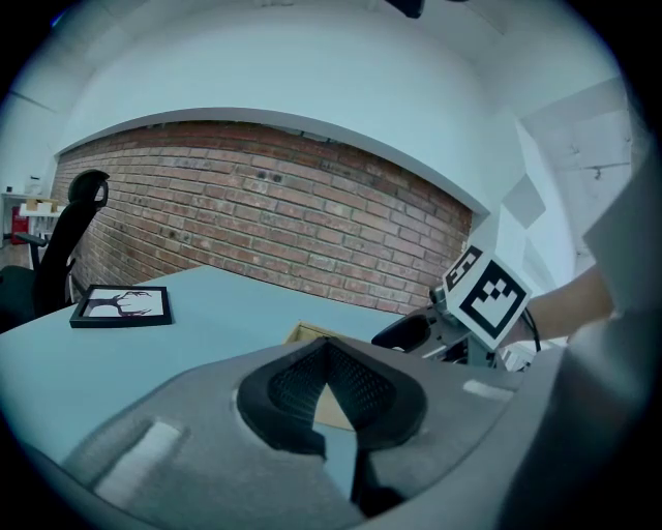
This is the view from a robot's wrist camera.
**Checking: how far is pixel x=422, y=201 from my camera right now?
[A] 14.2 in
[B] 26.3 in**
[B]

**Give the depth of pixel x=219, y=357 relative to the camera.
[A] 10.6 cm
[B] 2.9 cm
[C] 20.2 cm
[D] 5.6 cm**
[C]

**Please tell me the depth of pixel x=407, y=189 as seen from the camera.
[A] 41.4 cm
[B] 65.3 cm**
[B]

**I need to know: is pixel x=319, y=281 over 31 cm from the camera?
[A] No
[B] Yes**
[B]

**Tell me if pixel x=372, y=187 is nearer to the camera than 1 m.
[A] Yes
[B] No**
[A]

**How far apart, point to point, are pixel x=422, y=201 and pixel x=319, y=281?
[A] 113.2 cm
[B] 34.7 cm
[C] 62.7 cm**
[C]

